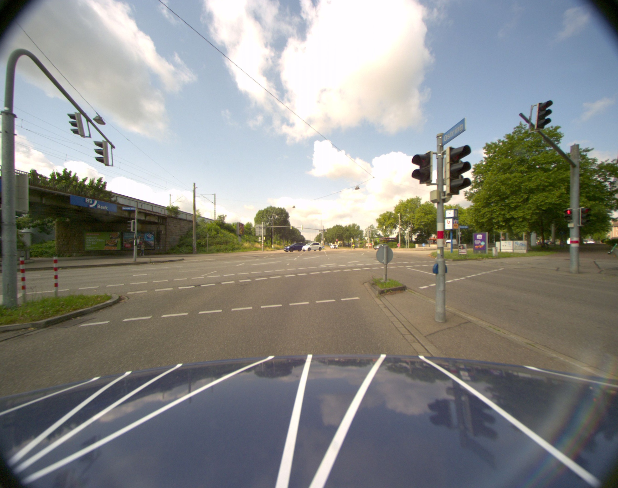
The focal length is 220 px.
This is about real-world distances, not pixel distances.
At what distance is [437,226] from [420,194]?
1399 cm

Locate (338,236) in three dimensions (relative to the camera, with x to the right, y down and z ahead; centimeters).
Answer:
(1020, -375, 7884)

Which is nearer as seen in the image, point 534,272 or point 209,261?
point 534,272

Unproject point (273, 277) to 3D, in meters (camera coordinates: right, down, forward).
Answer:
(-1.77, 1.50, 10.39)

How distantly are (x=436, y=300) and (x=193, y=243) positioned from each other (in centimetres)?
4018

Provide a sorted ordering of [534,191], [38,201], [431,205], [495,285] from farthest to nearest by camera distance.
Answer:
[431,205]
[534,191]
[38,201]
[495,285]

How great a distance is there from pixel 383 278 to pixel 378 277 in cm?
36

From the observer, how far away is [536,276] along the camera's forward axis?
11.3 meters

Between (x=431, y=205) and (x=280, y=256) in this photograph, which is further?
(x=431, y=205)

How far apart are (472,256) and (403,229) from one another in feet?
187

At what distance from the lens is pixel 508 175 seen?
85.5ft

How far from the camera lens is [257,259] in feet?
71.1

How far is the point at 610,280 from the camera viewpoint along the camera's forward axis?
30.9 ft

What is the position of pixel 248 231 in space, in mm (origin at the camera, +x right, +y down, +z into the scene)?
(-22039, -5133, 77332)

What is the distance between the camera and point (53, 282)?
9.82 m

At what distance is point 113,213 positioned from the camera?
86.7ft

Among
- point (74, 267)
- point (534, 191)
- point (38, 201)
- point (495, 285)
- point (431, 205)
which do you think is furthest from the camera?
point (431, 205)

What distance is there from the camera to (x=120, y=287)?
8.49 m

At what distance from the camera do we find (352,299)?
22.3 feet

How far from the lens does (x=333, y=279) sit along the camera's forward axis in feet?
34.3

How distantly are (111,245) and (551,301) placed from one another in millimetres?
42412

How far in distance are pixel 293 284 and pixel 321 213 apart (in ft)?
171

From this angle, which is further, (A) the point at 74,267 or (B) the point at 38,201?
(B) the point at 38,201
